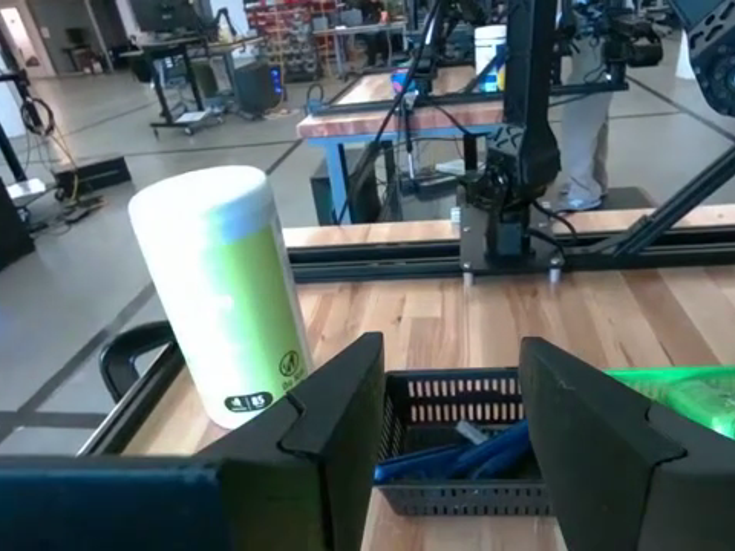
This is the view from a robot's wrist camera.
Query: Is the spot at (434, 513) nearer to the camera than the spot at (616, 238), or the other way round?
Result: The spot at (434, 513).
Query: Has the spot at (23, 173) got more than 300 cm of space between it and the camera? (yes/no)
Result: Yes.
Query: the spot at (135, 268) or the spot at (199, 265) nearer to camera
Result: The spot at (199, 265).
Query: What's the camera depth reading for the spot at (527, 114)? Measure in centimeters.
Result: 52 cm.
Query: How distant is the spot at (527, 114) from the spot at (616, 238)? Measure in centimeters.
Result: 21 cm.
Query: What distance is the spot at (192, 335) from the camera at? Measure in centimeters.
Result: 41 cm.
